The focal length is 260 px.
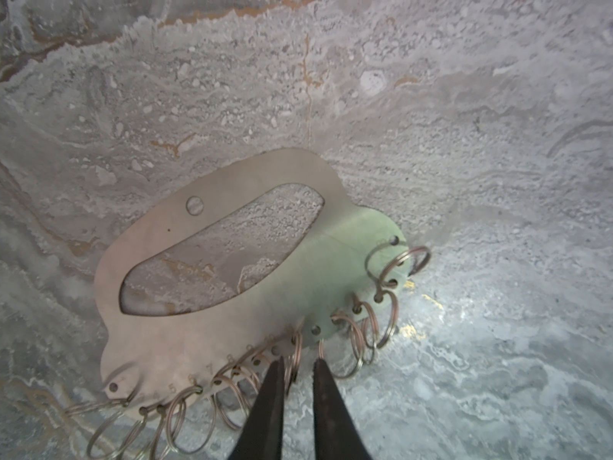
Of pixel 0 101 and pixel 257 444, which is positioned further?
pixel 0 101

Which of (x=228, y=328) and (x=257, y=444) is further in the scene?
(x=228, y=328)

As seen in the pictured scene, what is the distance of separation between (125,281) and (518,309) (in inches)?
6.96

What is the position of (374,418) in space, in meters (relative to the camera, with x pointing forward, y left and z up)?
(0.120, -0.031, -0.080)

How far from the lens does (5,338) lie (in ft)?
0.398

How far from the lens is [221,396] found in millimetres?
121

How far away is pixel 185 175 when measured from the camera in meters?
0.114

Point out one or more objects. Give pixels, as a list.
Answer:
- keyring (199,390)

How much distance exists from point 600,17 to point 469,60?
0.052 meters

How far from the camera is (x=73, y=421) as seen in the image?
0.406 ft

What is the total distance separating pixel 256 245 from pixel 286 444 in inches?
3.50

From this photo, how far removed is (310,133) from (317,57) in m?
0.030

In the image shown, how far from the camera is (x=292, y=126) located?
0.365 feet

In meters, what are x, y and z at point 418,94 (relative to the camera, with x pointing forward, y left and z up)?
(0.109, -0.047, 0.053)

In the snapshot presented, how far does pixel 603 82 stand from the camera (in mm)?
107

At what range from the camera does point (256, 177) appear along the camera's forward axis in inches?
4.42

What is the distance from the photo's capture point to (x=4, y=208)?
0.117 meters

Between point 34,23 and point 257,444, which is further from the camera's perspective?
point 34,23
